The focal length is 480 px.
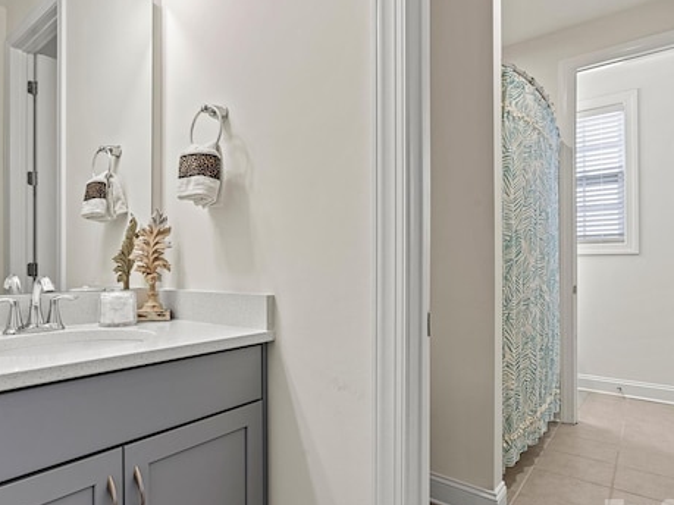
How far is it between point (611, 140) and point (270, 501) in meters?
3.93

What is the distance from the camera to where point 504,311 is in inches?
87.6

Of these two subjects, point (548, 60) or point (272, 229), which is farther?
point (548, 60)

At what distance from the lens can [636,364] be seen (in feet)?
12.6

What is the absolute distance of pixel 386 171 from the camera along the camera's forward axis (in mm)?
1155

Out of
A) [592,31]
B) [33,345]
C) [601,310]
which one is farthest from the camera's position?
[601,310]

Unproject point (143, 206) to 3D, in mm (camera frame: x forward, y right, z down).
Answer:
(1658, -699, -166)

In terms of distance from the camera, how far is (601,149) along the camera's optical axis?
13.4 ft

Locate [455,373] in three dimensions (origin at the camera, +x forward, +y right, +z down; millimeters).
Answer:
(2061, 495, 515)

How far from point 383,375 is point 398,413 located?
0.31ft

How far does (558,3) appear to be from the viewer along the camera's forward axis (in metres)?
3.13

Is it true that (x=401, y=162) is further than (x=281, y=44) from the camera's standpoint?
No

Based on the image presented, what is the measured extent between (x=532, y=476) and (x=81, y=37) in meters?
2.64

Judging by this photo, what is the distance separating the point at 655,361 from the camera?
376 centimetres

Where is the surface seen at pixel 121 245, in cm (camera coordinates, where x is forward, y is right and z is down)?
(159, -75, -2)

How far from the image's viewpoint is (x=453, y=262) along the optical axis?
6.87 ft

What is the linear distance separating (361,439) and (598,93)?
3955 mm

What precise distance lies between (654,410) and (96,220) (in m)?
3.80

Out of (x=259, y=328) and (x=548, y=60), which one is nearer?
(x=259, y=328)

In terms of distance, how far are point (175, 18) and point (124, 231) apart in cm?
78

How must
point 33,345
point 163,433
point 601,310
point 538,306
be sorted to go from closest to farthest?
point 163,433 → point 33,345 → point 538,306 → point 601,310

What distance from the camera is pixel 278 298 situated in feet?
4.39

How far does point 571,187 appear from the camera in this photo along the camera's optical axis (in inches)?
129
